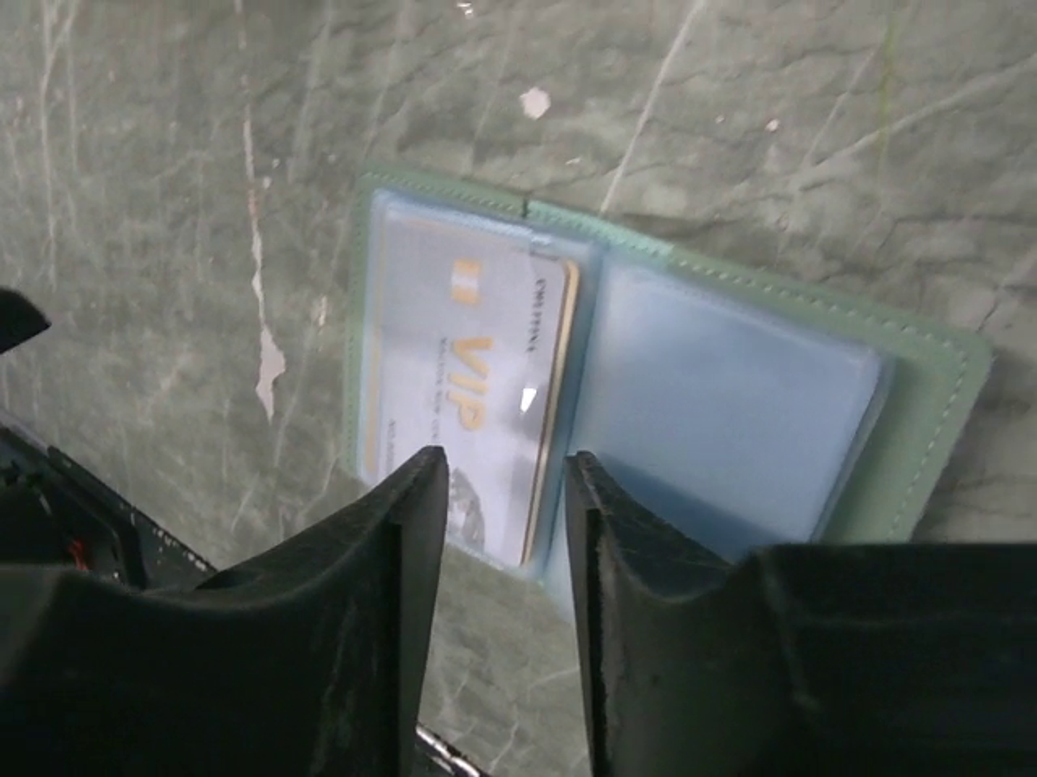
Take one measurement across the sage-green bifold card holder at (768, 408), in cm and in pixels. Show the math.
Actual size: about 15.7 cm
Opposite edges: (348, 333), (923, 509)
Size in pixels = sqrt((923 - 348)^2 + (509 - 333)^2) = 601 px
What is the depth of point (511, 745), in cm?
21.7
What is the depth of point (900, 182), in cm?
11.1
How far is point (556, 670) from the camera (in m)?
0.194
